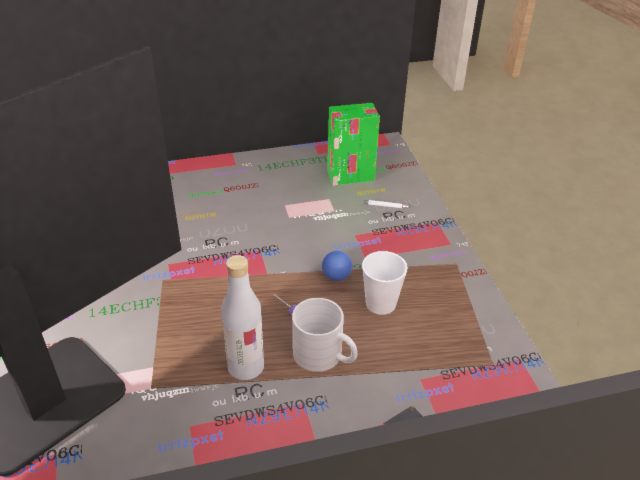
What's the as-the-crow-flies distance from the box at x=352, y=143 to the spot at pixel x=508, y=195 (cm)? Best guess: 164 centimeters.
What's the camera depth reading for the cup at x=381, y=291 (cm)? The depth is 118 centimeters.
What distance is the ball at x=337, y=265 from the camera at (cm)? It's about 125 centimeters away.
